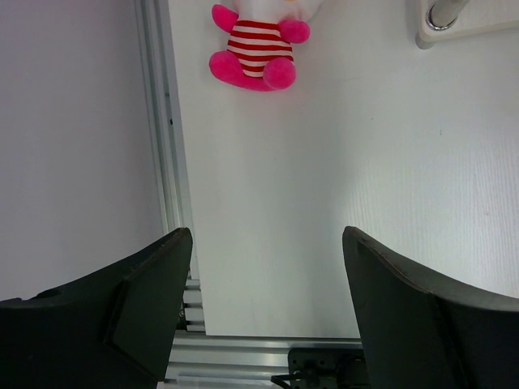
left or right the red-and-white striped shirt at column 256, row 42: left
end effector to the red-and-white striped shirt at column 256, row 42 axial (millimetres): 293
